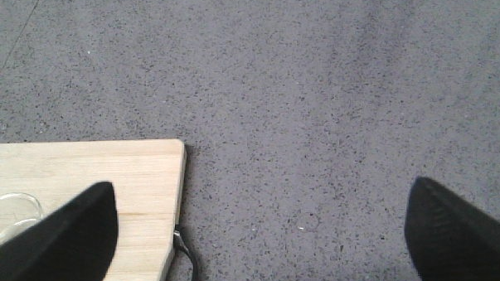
the board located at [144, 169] distance (gripper tips) = 262 millimeters
